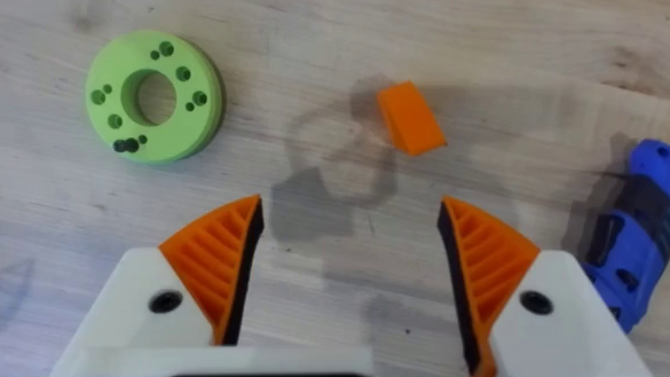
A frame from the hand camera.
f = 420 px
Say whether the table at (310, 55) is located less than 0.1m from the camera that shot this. no
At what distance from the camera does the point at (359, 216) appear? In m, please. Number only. 0.313
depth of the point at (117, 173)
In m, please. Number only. 0.310
